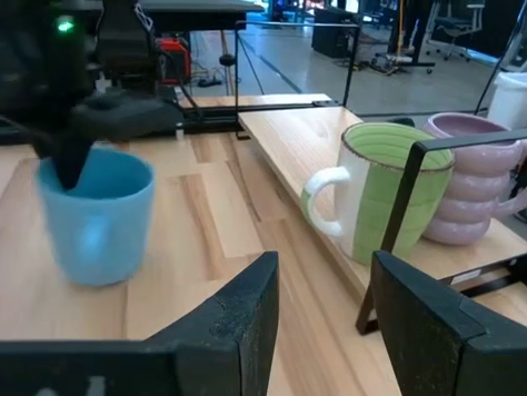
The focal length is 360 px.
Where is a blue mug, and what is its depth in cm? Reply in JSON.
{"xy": [96, 213], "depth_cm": 26.9}
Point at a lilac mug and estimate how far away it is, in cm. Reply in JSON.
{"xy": [471, 204], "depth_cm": 31.4}
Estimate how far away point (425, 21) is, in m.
3.851
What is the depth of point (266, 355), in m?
0.080
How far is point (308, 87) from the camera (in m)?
3.225
